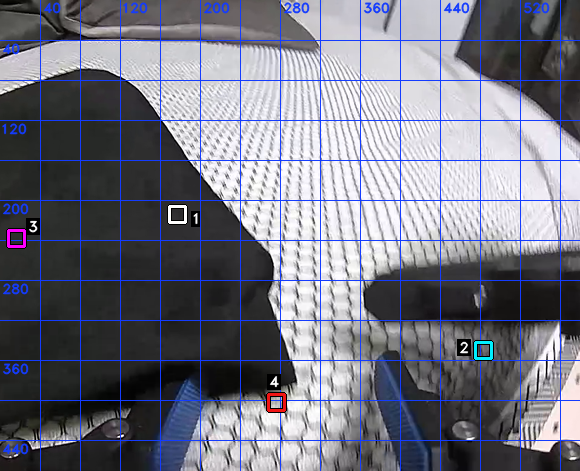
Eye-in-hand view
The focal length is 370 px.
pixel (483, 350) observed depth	15.5 centimetres.
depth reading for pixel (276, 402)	12.6 centimetres.
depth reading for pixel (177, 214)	16.7 centimetres.
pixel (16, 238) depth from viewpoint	13.4 centimetres.
